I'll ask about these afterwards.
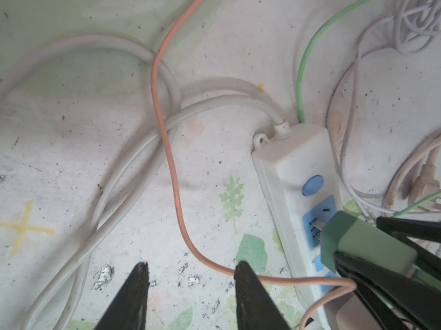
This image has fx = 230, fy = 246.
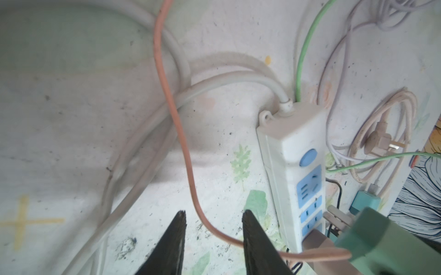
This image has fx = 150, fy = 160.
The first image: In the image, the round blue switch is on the right.
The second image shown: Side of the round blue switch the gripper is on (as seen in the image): left
